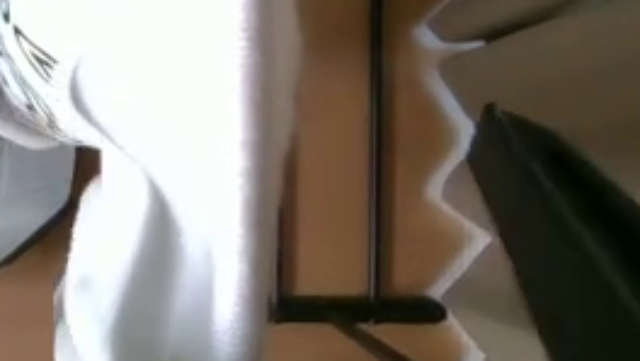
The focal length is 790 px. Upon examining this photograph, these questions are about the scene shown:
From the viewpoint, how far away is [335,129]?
1.247 m

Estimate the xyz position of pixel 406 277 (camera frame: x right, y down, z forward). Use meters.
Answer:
(0.127, 0.152, 1.285)

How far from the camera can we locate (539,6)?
42.63 inches

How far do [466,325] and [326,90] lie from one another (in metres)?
0.432

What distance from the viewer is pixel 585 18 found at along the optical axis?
3.255 ft

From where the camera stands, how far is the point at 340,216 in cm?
125.1

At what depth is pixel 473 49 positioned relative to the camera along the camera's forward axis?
49.55 inches

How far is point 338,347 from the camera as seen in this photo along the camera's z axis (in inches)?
49.68

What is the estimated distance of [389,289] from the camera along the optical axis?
1.282m

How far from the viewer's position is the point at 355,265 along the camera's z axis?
1261 mm

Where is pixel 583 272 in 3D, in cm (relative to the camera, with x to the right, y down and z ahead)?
(3.6, 1.3, 12.0)

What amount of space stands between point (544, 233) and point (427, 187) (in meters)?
1.160

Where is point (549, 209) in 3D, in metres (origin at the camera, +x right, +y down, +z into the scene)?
(0.034, 0.004, 0.129)

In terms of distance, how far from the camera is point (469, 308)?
1284mm
